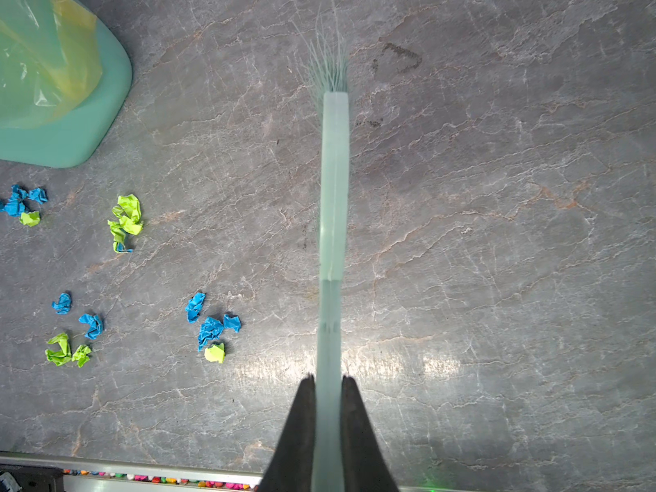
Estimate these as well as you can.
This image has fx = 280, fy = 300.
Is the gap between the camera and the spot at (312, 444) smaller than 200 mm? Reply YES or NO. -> YES
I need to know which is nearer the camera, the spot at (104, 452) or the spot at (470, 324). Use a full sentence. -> Checking the spot at (104, 452) against the spot at (470, 324), the one with less depth is the spot at (470, 324).
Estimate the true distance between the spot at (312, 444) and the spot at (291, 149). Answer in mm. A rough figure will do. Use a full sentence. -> The distance of the spot at (312, 444) from the spot at (291, 149) is about 283 mm.
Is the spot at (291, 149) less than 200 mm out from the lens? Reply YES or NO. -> NO
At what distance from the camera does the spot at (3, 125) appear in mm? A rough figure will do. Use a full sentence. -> The camera is separated from the spot at (3, 125) by 255 mm.
